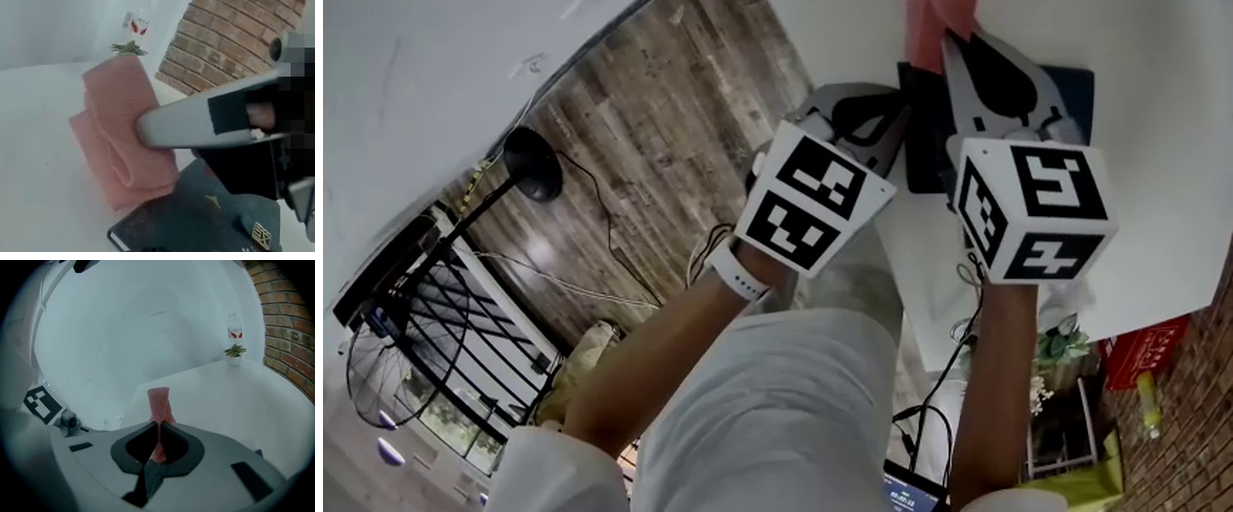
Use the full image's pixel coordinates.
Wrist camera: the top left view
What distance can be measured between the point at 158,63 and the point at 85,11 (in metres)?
0.38

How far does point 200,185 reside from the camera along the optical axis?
17.1 centimetres

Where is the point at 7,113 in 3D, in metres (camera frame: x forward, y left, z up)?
(0.164, 0.167, 0.022)

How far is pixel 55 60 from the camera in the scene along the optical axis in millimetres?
416

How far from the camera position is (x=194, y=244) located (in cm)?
10.8

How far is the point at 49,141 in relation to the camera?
15.7 cm

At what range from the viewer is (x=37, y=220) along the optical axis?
3.59 inches

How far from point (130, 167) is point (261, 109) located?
90 mm

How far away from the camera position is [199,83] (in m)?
0.72

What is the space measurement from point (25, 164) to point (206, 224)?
162 mm

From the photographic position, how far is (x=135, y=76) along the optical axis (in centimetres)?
13.2

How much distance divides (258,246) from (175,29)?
29.63 inches

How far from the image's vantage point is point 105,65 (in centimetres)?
12.6

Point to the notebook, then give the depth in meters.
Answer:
(206, 225), 0.127 meters

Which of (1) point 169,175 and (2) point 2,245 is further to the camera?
(1) point 169,175

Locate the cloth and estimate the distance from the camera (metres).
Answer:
(122,131), 0.126 metres

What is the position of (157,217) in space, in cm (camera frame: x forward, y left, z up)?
(11.7, 0.0, -6.7)

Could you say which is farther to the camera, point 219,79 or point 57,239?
point 219,79

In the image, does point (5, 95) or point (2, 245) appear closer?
point (2, 245)
